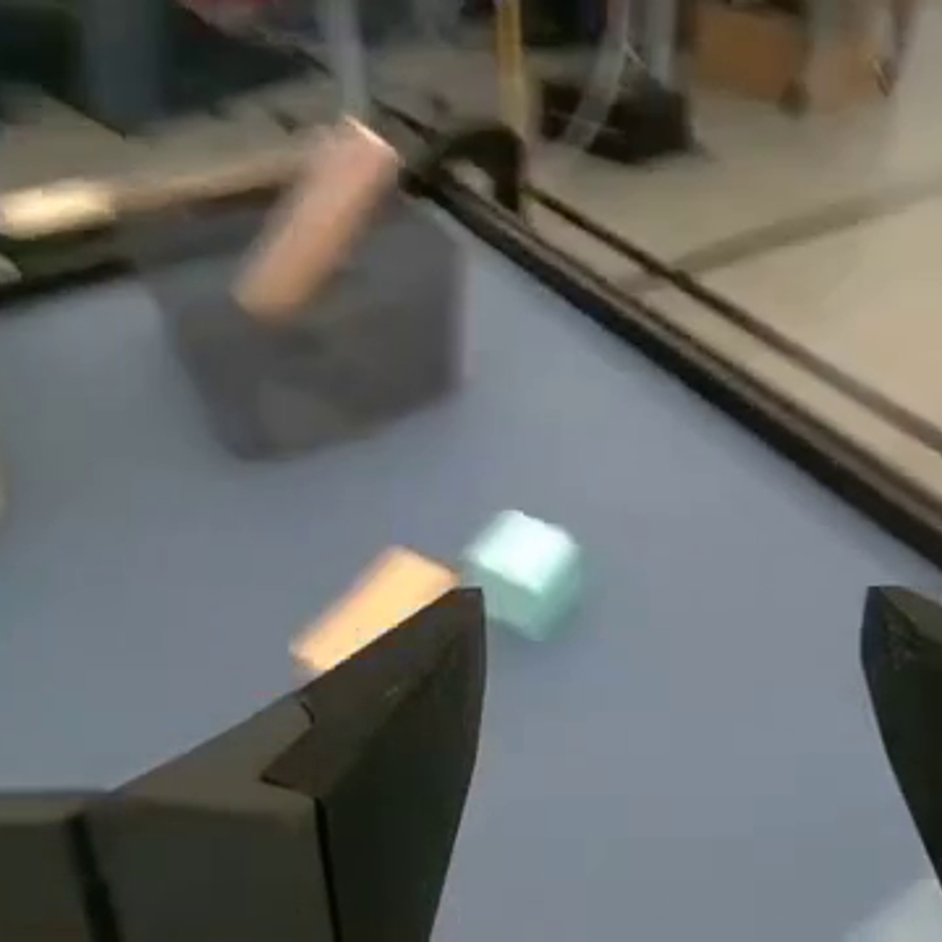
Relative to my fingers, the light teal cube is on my left.
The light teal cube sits 32.4 centimetres from the camera.
